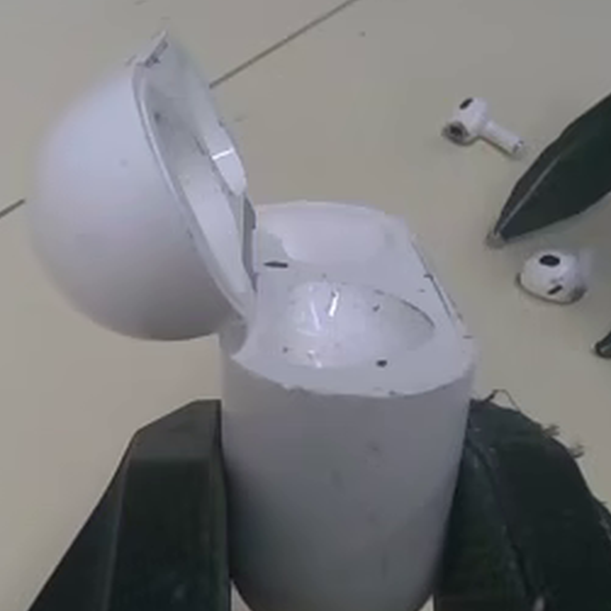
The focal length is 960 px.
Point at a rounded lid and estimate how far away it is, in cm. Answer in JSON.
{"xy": [142, 215], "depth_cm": 7.0}
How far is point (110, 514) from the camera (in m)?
0.07
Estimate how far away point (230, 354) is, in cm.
7.6
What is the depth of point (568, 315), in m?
0.27
